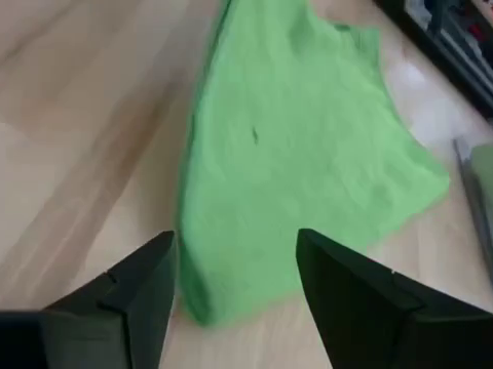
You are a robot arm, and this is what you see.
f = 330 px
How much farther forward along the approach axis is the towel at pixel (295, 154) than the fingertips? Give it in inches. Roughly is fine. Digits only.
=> 5
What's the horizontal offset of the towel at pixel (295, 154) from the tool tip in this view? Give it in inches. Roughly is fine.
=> right by 2
